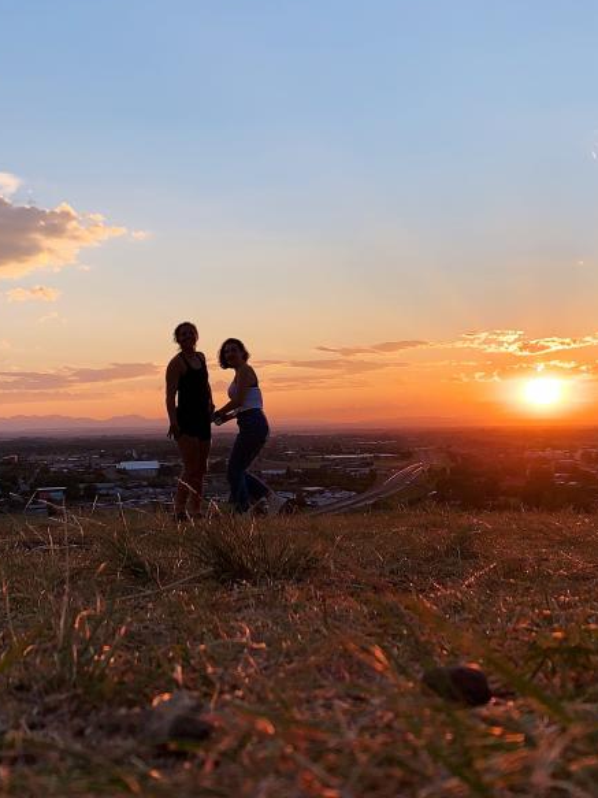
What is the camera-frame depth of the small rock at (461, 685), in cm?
224.2
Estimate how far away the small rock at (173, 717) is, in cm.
197.3
